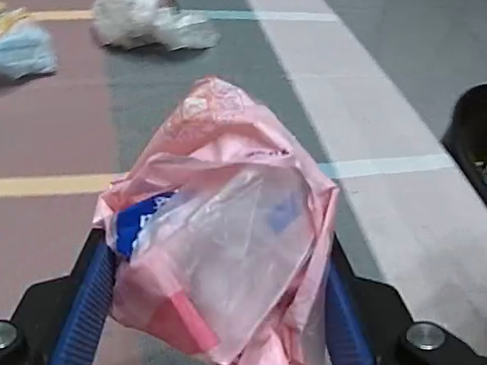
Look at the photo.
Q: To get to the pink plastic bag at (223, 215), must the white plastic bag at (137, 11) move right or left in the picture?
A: Right.
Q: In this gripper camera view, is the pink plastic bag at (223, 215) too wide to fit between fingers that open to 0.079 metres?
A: Nope.
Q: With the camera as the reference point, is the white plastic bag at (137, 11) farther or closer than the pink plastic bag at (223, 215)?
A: Farther.
